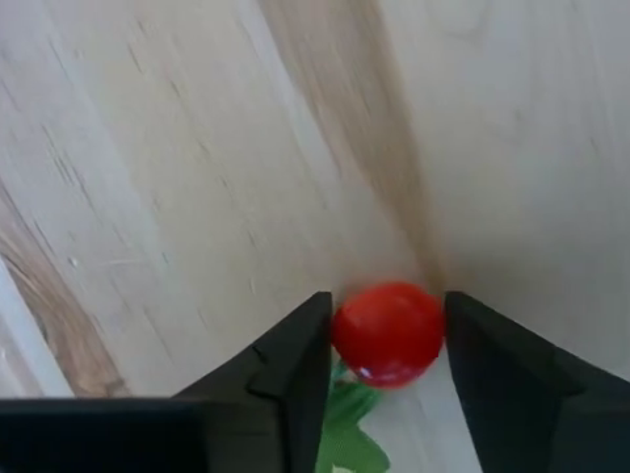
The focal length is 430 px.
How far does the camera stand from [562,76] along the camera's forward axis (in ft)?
0.313

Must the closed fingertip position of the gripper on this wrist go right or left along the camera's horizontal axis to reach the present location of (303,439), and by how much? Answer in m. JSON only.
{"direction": "left", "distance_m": 0.023}

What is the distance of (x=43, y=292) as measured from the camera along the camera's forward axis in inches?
4.76

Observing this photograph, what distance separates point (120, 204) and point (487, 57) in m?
0.099

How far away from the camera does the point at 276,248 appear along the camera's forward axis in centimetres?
11.0

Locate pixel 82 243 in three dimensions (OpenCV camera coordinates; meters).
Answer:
(-0.061, 0.002, 0.118)

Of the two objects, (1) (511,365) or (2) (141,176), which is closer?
(1) (511,365)

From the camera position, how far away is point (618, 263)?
0.318 feet

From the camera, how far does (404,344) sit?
0.092 metres

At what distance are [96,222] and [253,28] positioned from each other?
6.4cm

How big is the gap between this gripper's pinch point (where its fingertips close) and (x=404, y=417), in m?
0.027

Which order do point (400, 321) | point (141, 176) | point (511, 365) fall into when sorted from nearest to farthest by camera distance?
point (511, 365) → point (400, 321) → point (141, 176)

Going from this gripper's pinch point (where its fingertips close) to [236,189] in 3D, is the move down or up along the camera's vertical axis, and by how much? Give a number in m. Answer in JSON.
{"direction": "up", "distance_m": 0.032}

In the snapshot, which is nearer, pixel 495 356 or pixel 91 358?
pixel 495 356

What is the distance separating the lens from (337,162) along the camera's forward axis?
10.6 centimetres

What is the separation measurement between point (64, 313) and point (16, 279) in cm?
1.6

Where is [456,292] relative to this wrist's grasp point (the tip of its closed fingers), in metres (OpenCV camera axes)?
(0.014, -0.006, -0.005)

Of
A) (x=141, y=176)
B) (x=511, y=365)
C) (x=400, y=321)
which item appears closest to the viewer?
(x=511, y=365)

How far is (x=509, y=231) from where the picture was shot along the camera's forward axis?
10.0 cm

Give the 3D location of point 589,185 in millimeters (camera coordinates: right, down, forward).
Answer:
(67, -12, 96)

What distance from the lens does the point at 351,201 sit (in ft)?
0.348

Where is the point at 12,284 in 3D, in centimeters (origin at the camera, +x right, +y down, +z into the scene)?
(-8.1, 1.3, 12.2)

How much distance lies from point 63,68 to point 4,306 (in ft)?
0.215

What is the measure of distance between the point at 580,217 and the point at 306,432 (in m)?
0.080

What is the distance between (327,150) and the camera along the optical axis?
10.6 cm

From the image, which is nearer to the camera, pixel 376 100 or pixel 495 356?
pixel 495 356
